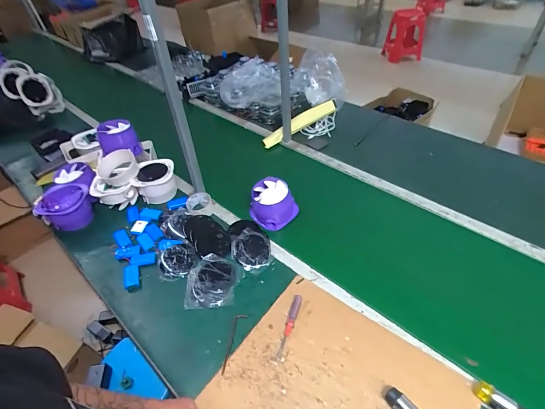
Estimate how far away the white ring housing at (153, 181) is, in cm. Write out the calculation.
Endpoints: (130, 182), (176, 182)
Real size ~ 16.0 cm
Apparent size = 176 - 130 = 46 px
Focal length ~ 310 px
Distance = focal length * real size / apparent size = 310 * 16.0 / 46 = 107.8 cm
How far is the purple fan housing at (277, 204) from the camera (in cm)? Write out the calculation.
Endpoints: (273, 176), (273, 231)
Real size ~ 16.9 cm
Apparent size = 231 - 176 = 55 px
Distance = focal length * real size / apparent size = 310 * 16.9 / 55 = 95.3 cm
